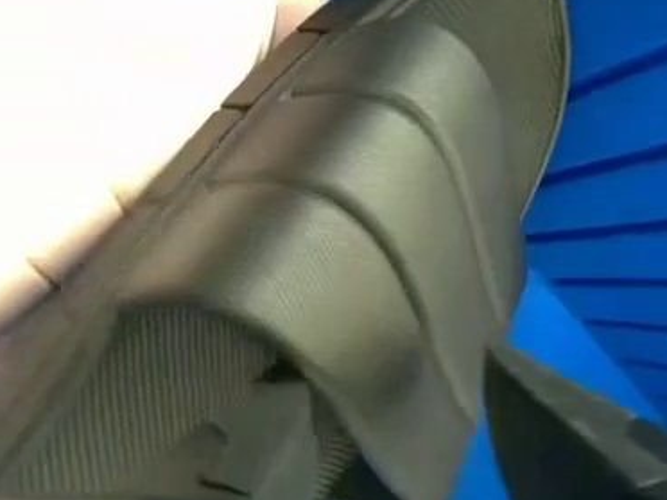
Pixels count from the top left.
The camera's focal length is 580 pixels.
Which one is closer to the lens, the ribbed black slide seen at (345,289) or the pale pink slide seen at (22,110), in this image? The ribbed black slide.
